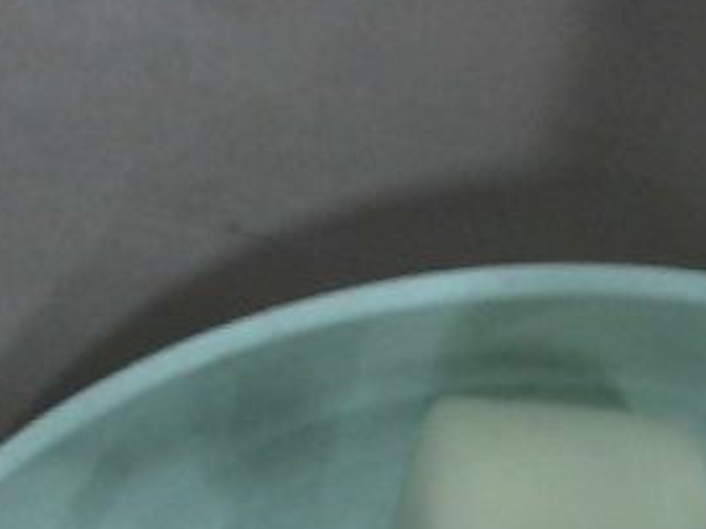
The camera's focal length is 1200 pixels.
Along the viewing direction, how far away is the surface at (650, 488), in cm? 12.8 cm
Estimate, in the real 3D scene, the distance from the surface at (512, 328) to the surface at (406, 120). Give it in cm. 2.9 cm
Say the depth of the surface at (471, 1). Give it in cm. 13.9 cm
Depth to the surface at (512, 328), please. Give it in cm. 13.3 cm
